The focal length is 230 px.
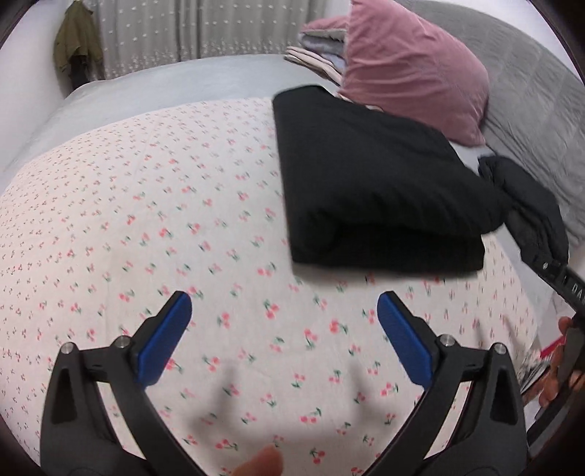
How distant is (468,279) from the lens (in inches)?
9.19

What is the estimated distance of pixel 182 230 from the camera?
0.803ft

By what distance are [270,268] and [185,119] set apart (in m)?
0.401

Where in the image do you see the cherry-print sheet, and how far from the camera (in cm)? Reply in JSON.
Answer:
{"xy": [146, 220], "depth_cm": 24.9}

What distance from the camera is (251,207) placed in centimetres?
27.5

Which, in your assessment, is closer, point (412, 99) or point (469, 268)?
point (469, 268)

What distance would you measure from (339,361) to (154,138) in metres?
0.472

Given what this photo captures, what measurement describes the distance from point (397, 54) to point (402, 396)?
0.674m

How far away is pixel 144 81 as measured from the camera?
701 mm

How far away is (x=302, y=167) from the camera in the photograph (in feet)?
0.672

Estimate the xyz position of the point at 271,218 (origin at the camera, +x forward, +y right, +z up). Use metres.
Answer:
(0.267, -0.015, 0.016)

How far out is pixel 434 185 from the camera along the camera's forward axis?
0.182 metres

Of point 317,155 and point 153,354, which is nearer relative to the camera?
point 153,354

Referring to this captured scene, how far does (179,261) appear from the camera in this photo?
0.721 ft

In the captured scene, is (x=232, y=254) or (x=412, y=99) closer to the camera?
(x=232, y=254)

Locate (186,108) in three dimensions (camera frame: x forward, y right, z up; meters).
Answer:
(0.459, -0.239, 0.302)

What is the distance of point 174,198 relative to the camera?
27.4 cm

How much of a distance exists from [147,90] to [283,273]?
835 mm

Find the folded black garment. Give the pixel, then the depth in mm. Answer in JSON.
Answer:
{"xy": [373, 183], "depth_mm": 163}
